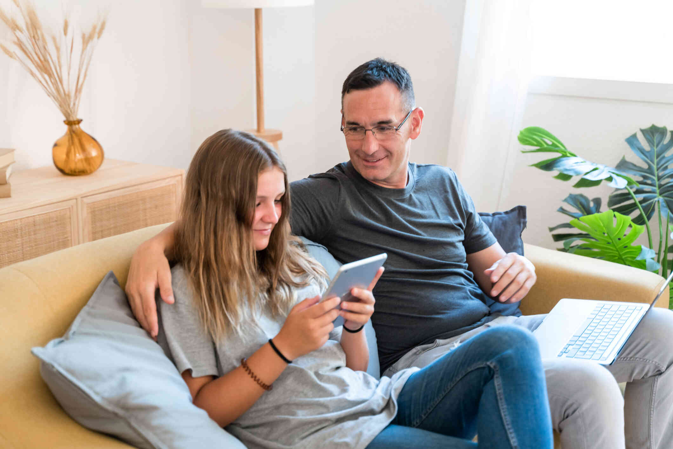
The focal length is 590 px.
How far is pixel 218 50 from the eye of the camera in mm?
3064

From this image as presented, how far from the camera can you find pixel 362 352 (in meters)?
1.28

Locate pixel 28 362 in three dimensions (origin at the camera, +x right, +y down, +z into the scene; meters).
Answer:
(-0.53, 0.24, 1.01)

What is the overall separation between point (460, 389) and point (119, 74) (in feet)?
7.28

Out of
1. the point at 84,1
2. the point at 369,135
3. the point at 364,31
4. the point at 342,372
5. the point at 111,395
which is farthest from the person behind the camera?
the point at 364,31

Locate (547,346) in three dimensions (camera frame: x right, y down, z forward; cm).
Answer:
(52, 30, 145)

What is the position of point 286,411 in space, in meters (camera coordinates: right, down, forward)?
(-0.09, 0.36, 1.12)

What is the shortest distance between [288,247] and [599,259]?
3.80 ft

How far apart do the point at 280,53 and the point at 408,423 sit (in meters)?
2.52

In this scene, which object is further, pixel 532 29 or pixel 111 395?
pixel 532 29

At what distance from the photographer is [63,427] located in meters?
0.94

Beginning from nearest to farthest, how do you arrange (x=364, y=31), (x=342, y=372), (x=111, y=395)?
1. (x=111, y=395)
2. (x=342, y=372)
3. (x=364, y=31)

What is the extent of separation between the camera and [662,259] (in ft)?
7.78

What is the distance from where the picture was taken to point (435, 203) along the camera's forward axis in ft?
5.79

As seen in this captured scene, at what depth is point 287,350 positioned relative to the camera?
1089mm

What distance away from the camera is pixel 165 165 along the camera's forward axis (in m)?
3.04

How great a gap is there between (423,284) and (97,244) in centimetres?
83

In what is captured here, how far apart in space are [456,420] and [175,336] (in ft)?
1.87

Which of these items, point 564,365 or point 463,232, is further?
point 463,232

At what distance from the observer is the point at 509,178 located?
277 cm

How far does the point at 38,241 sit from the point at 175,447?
4.61ft

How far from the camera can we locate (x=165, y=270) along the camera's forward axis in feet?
3.76

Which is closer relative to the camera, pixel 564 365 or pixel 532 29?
pixel 564 365
